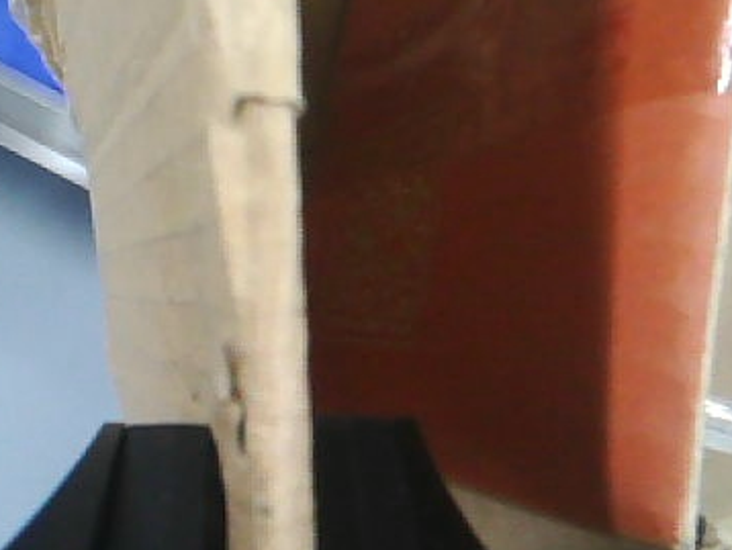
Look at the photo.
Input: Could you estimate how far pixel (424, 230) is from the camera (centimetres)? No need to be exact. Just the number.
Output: 21
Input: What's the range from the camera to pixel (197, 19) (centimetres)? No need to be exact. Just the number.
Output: 8
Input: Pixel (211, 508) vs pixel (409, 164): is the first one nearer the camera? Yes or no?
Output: Yes
